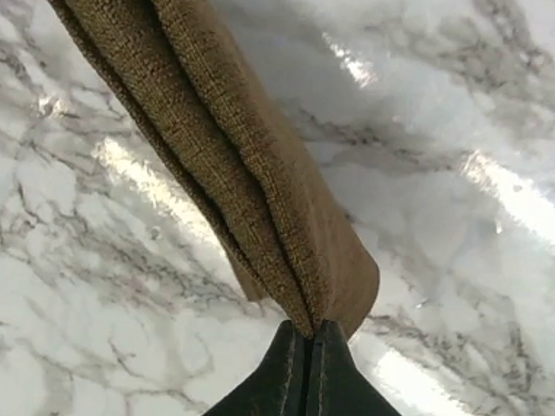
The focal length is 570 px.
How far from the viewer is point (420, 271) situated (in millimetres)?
311

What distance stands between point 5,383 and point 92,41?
1.093 feet

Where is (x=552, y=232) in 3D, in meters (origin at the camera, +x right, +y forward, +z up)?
(0.146, 0.290, -0.012)

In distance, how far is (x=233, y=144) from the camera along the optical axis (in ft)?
0.447

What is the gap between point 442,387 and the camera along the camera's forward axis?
12.39 inches

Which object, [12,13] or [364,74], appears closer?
[364,74]

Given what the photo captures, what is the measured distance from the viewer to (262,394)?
9.3 cm

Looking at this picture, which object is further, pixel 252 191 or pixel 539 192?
pixel 539 192

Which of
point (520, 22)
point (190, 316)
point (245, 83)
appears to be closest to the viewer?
point (245, 83)

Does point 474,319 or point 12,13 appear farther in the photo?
point 12,13

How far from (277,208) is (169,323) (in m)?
0.240

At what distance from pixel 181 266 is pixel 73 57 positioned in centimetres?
13.6

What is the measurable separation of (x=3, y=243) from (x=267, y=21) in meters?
0.218

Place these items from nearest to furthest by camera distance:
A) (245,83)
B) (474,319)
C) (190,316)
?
(245,83)
(474,319)
(190,316)

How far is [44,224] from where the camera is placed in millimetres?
371

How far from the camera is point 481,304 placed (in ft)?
0.997

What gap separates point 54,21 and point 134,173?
9.8 cm

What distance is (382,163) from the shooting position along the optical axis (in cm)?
31.1

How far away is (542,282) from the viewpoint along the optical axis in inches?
11.58

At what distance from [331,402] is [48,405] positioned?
0.354 metres

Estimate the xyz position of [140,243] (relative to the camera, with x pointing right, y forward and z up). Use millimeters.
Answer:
(-82, 355, -22)

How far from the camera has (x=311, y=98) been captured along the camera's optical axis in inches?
12.52

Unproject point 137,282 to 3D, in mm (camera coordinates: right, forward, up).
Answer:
(-85, 359, -47)
